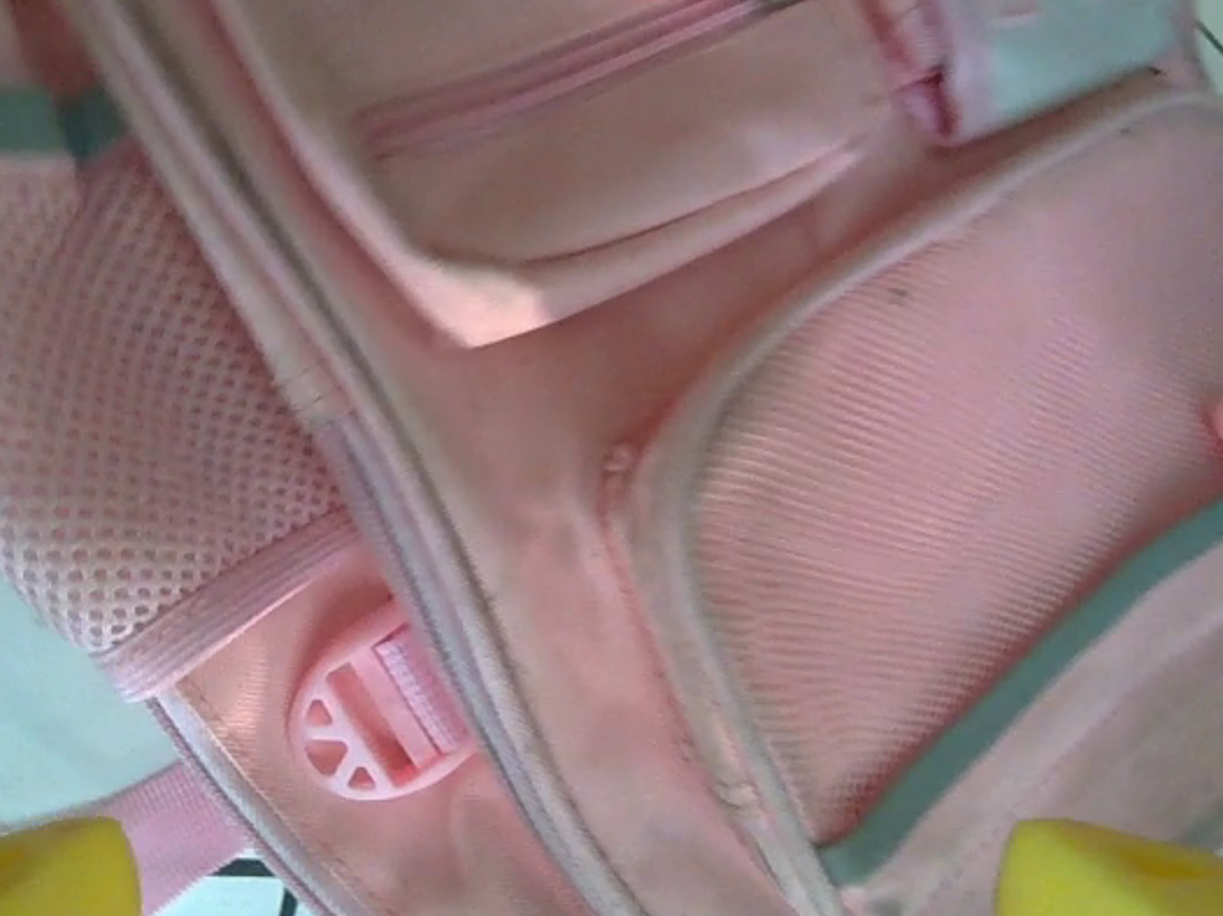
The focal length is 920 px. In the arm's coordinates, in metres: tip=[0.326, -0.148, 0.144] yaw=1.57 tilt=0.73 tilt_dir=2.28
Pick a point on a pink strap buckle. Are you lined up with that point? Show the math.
Pink strap buckle: pixel (363, 719)
Spot straight below the gripper: (294, 716)
Gap right in the image: about 0.013 m
Gap up in the image: about -0.002 m
Image right, in the arm's axes = (cos(yaw), sin(yaw)) = (cos(1.57), sin(1.57)) = (0.001, 1.000)
Image up, in the arm's axes = (-sin(yaw), cos(yaw)) = (-1.000, 0.001)
Move = gap right * image right + gap up * image up = 0.013 * (0.001, 1.000) + (-0.002) * (-1.000, 0.001) = (0.002, 0.013) m
New position = tip + move = (0.326, -0.148) + (0.002, 0.013) = (0.328, -0.135) m
Length of the move = sqrt(0.002^2 + 0.013^2) = 0.013 m
Lined up (within 0.02 m)? 0.013 < 0.02, so yes
